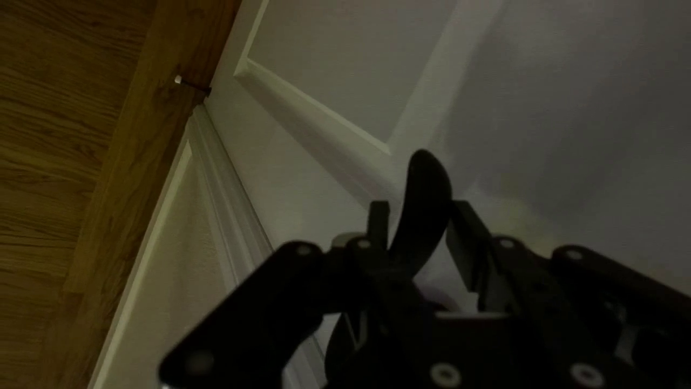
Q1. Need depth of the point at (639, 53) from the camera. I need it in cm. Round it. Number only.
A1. 17

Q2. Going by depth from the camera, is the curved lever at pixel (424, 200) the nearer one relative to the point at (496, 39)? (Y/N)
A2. Y

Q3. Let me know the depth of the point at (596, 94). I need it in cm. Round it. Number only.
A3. 18

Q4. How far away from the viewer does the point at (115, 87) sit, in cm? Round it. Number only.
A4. 89

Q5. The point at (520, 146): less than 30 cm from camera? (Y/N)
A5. Y

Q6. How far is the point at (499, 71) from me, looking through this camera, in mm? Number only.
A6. 229

